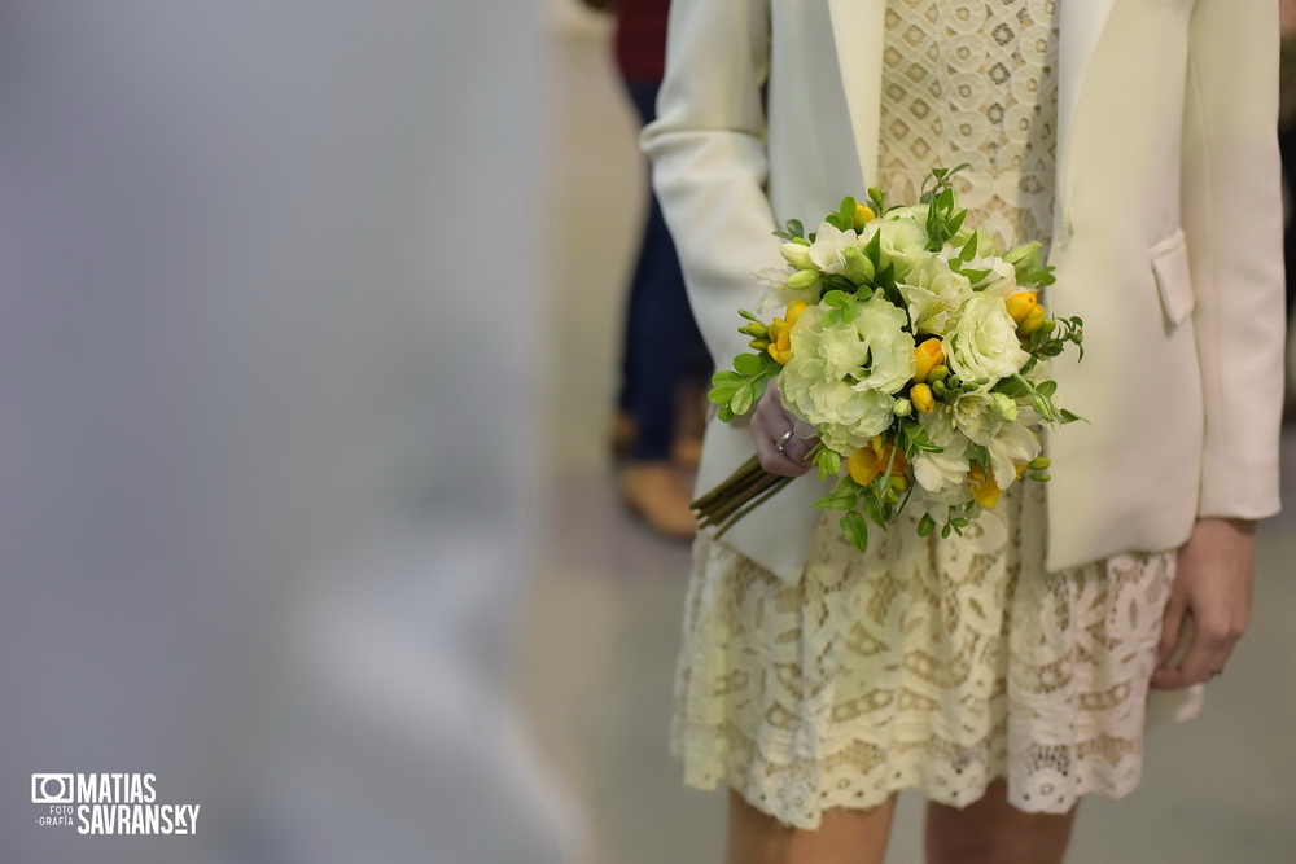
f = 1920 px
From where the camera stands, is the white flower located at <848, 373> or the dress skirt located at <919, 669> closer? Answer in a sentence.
Of the white flower located at <848, 373> and the dress skirt located at <919, 669>, the shallower in depth is the white flower.
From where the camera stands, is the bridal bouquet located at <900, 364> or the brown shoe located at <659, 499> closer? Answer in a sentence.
Of the bridal bouquet located at <900, 364> and the brown shoe located at <659, 499>, the shallower in depth is the bridal bouquet.
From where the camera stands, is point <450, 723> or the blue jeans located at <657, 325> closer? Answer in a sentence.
Of point <450, 723> and the blue jeans located at <657, 325>, the shallower in depth is point <450, 723>.
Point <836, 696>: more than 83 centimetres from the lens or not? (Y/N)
Y.
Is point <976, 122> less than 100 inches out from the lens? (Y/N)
Y.
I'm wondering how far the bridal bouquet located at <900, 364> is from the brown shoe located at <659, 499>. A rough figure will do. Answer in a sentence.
The 3D distance between the brown shoe located at <659, 499> and the bridal bouquet located at <900, 364> comes to 2.40 metres.
